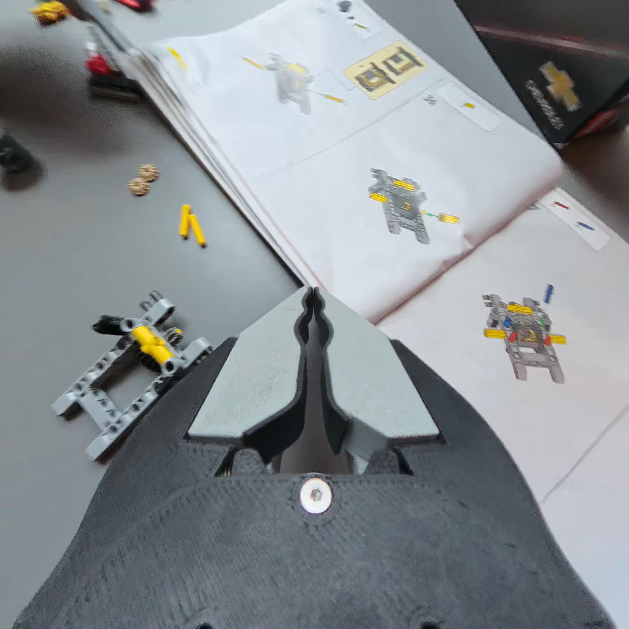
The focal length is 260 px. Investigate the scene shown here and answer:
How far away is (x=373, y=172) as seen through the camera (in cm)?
18.6

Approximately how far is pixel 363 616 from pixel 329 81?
0.286 meters

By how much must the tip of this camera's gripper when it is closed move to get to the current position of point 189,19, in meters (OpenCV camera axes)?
(-0.106, -0.238, 0.073)

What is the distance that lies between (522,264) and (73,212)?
30.6cm

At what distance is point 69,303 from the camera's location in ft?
0.550

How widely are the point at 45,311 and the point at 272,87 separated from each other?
22.6 centimetres

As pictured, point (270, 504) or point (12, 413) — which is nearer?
point (270, 504)

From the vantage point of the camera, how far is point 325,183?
18.3 cm

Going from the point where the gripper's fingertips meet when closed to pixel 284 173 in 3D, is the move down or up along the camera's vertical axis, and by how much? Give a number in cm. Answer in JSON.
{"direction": "up", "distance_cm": 8.5}

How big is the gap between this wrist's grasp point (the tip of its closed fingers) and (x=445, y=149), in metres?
0.144

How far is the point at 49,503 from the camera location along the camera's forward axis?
14.2 centimetres

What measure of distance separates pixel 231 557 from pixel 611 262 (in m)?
0.261

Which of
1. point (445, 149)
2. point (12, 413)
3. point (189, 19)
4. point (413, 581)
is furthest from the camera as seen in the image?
point (189, 19)

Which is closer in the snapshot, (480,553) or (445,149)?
(480,553)

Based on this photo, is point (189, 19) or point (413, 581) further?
point (189, 19)

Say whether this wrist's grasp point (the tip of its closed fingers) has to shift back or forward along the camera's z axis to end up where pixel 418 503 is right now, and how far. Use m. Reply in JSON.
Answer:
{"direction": "back", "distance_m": 0.104}

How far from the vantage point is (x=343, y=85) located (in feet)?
0.683

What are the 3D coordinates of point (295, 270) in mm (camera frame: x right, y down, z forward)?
(-12, -28, 166)

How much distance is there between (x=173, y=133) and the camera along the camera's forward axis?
0.200 meters

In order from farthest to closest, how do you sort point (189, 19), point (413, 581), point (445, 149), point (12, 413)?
point (189, 19)
point (445, 149)
point (12, 413)
point (413, 581)

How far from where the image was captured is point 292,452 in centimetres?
14.9

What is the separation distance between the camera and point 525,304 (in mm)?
168

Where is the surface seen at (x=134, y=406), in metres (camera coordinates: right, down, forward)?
(-0.099, 0.051, 0.146)

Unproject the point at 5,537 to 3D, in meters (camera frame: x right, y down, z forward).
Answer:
(-0.161, 0.117, 0.138)

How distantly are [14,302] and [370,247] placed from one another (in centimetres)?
22.8

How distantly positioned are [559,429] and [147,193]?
0.988 ft

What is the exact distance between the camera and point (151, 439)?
0.063 m
